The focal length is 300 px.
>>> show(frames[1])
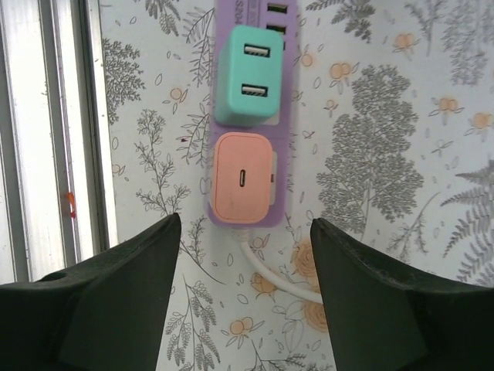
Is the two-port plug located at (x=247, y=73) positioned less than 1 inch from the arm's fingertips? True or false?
false

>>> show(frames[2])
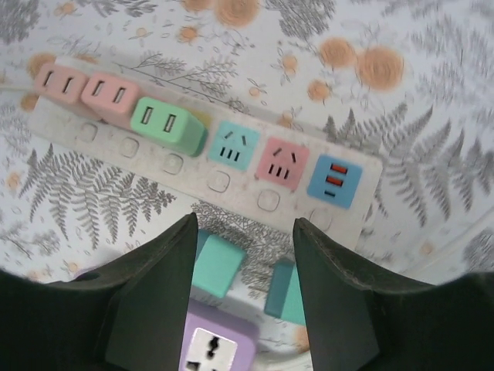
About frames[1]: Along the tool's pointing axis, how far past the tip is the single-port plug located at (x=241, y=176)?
0.5 inches

